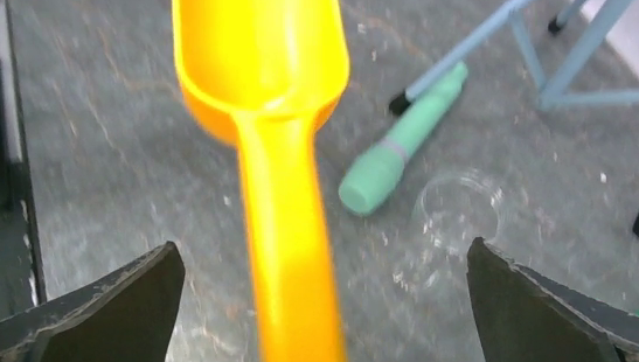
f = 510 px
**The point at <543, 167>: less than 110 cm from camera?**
Yes.

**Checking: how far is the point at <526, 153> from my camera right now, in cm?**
54.4 cm.

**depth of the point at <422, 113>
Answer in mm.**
512 mm.

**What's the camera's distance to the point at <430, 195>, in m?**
0.496 m.

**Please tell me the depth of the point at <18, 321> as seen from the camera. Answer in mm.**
90 mm.

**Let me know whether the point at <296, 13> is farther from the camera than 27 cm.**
No.

